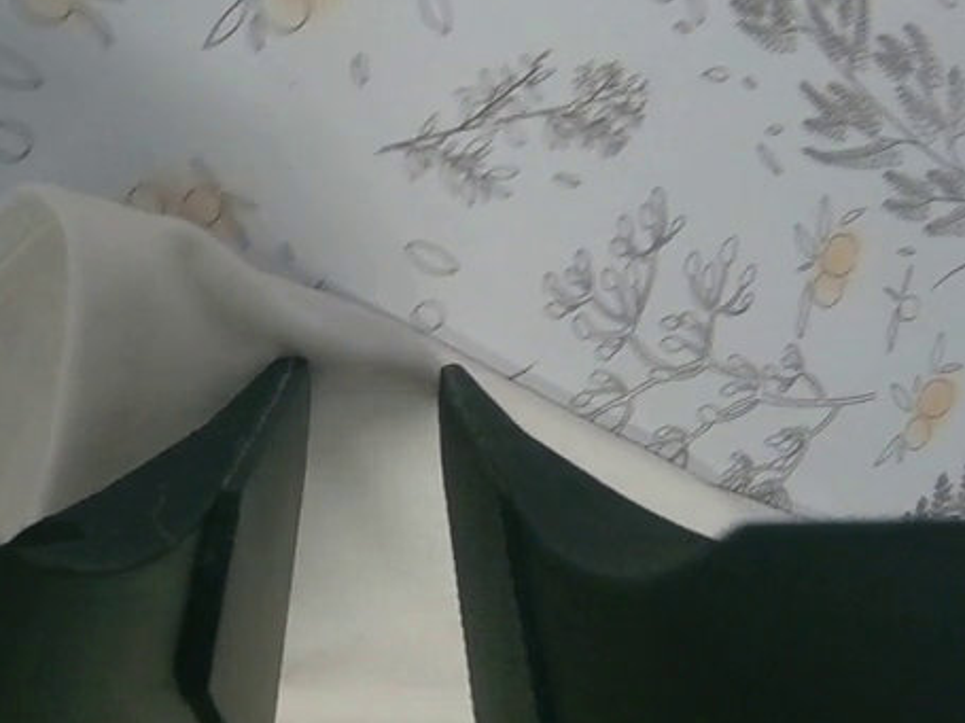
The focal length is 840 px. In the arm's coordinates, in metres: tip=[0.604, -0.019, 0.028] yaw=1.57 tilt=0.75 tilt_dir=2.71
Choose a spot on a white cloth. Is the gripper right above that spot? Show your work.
White cloth: pixel (85, 329)
Spot straight below the gripper: (358, 373)
Gap right in the picture ≈ -0.047 m
Gap up in the picture ≈ 0.013 m
Picture right, in the arm's axes = (cos(yaw), sin(yaw)) = (cos(1.57), sin(1.57)) = (0.001, 1.000)
Picture up, in the arm's axes = (-sin(yaw), cos(yaw)) = (-1.000, 0.001)
Move = gap right × picture right + gap up × picture up = -0.047 × (0.001, 1.000) + 0.013 × (-1.000, 0.001) = (-0.013, -0.047) m
New position = tip + move = (0.604, -0.019) + (-0.013, -0.047) = (0.591, -0.066) m
Length of the move = √((-0.013)² + (-0.047)²) = 0.049 m
Lined up (within 0.02 m)? 0.049 ≥ 0.02, so no
